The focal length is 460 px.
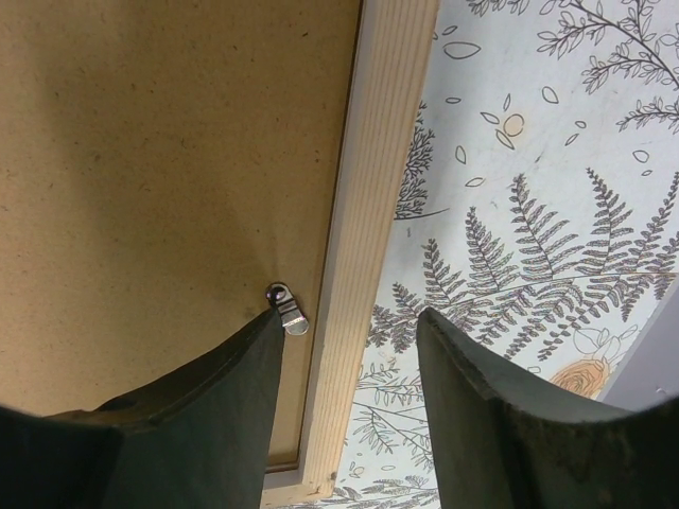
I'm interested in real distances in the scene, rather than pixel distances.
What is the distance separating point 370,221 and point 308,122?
0.032 m

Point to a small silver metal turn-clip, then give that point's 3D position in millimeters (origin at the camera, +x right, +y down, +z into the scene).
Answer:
(286, 308), at (-17, 17, 147)

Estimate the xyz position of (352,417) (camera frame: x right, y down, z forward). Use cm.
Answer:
(0.6, 7.4, 20.6)

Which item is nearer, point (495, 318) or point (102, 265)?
point (102, 265)

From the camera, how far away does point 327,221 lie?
0.135 m

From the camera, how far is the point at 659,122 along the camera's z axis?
0.523 feet

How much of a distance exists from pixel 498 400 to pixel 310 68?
8.5 cm

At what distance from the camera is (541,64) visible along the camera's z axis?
0.137 m

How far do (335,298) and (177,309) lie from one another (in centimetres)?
4.8

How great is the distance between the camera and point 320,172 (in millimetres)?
126

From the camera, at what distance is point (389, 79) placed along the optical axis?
0.110 meters

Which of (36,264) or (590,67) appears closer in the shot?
(36,264)

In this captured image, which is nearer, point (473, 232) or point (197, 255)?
point (197, 255)

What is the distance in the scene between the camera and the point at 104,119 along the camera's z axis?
107 millimetres

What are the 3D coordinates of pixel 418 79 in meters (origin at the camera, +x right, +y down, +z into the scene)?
(0.019, -0.043, 0.111)

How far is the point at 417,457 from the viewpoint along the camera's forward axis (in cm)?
23.8

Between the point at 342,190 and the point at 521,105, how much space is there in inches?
2.59

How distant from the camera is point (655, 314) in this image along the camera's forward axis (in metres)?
0.222
